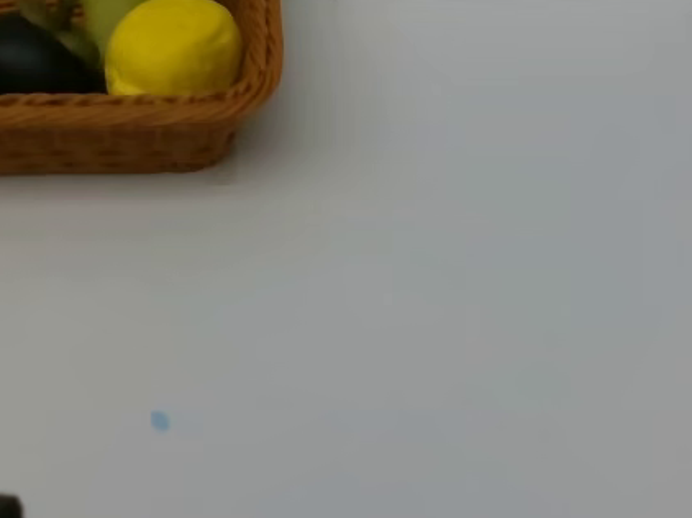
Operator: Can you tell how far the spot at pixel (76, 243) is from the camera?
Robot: About 20.0 inches.
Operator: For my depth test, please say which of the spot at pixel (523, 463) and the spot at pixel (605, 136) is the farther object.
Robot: The spot at pixel (605, 136).
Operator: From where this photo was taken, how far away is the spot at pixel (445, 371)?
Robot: About 17.9 inches.
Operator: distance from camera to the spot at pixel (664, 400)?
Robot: About 17.5 inches.
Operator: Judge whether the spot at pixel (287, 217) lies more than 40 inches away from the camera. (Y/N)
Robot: N.
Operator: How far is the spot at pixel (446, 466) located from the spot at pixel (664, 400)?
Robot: About 4.2 inches.
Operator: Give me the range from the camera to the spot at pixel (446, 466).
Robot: About 16.5 inches.
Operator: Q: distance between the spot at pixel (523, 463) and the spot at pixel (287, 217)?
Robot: About 7.3 inches.
